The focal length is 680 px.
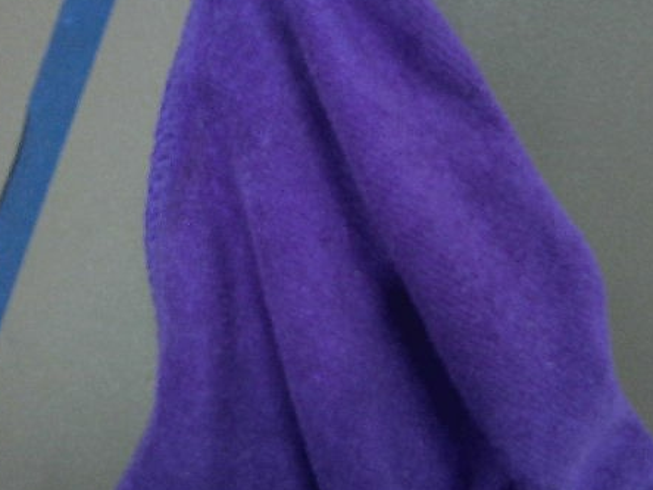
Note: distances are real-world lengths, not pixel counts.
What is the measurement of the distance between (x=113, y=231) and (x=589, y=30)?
0.107 metres

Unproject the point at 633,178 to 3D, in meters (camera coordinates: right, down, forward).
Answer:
(0.064, -0.014, 0.138)

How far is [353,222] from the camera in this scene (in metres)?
0.131

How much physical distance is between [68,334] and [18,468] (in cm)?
3.2

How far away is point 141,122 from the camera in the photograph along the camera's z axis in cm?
14.4

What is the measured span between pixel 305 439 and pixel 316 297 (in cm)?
2.8

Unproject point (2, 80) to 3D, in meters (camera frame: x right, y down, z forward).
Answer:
(-0.067, -0.034, 0.146)

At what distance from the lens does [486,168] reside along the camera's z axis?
0.128 m

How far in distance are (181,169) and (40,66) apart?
0.038 m

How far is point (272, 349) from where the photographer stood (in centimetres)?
13.5

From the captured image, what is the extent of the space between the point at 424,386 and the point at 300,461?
29 millimetres

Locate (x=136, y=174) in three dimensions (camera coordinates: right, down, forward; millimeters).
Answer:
(-39, -15, 145)

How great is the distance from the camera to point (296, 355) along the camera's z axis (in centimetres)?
13.0

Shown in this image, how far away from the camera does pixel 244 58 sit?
0.432ft

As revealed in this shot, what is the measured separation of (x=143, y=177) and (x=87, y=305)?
0.030 meters

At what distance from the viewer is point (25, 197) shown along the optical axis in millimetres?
147

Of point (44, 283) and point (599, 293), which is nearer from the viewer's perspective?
point (599, 293)

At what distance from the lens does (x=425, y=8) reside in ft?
0.413

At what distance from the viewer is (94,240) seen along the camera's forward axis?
147 mm
